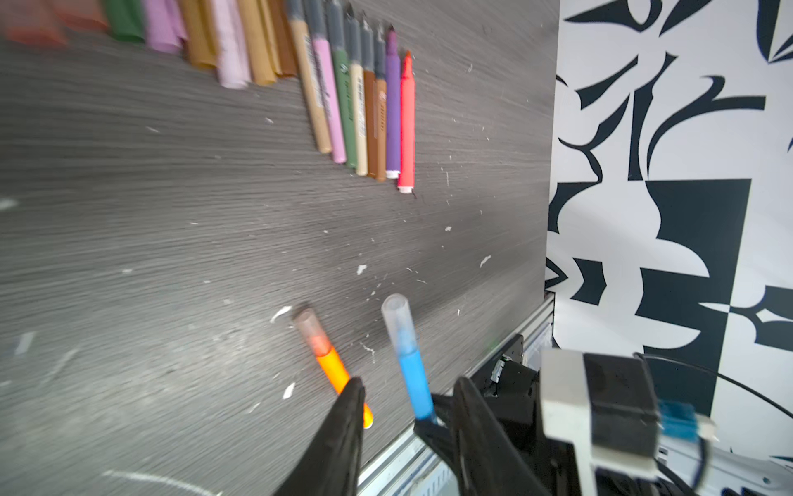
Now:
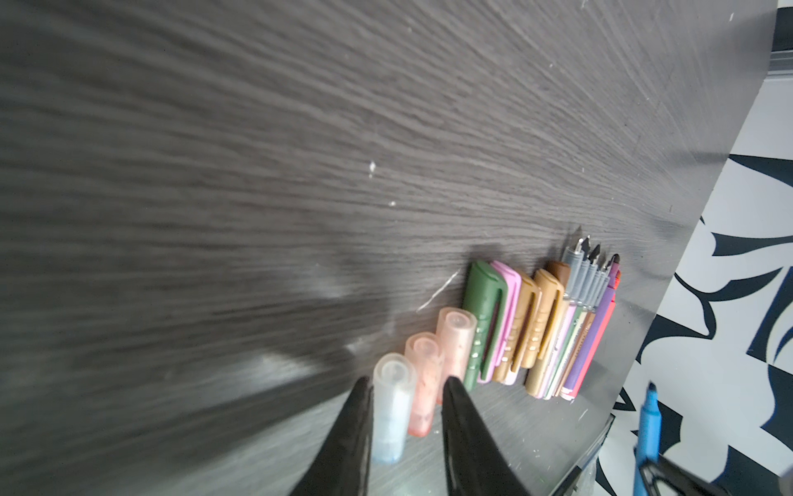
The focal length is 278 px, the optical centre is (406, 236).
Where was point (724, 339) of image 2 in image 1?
[610, 177]
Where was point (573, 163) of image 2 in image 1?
out of view
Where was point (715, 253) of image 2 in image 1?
[582, 107]
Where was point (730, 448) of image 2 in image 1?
[642, 269]
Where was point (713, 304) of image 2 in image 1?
[593, 151]
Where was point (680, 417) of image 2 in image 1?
[600, 263]
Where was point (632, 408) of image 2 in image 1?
[565, 277]
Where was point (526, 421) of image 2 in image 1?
[360, 210]
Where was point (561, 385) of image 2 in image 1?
[381, 165]
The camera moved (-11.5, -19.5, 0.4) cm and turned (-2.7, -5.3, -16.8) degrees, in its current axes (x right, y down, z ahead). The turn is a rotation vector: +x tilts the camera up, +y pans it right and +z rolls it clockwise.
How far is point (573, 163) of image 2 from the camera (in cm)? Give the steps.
Same point in image 1: out of view, so can't triangulate
Estimated depth ≈ 14.8 cm
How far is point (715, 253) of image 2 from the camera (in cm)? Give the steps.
Same point in image 1: (582, 107)
Lens distortion: small, but non-square pixels can throw off triangulation
Estimated depth ≈ 55.1 cm
